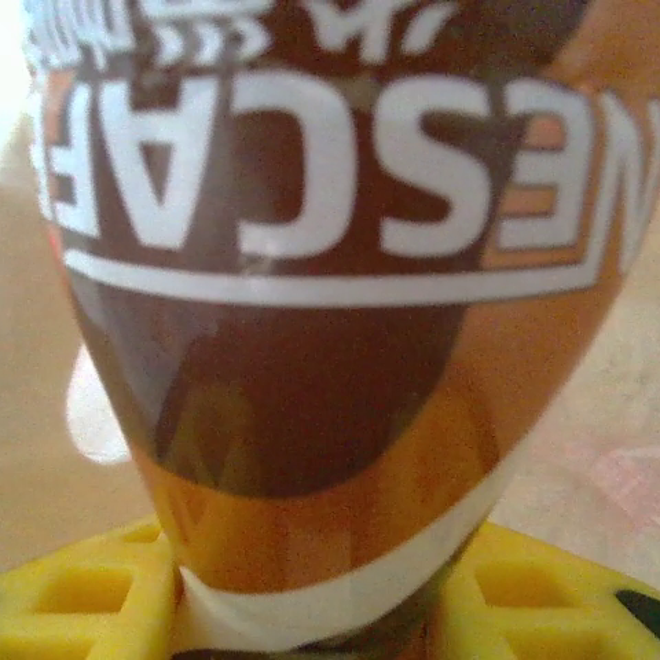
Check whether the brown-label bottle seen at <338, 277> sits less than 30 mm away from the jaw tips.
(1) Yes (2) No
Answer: (2) No
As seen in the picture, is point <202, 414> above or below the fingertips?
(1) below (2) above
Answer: (2) above
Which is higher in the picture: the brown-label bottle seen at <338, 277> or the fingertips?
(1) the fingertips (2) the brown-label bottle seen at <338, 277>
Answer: (2) the brown-label bottle seen at <338, 277>
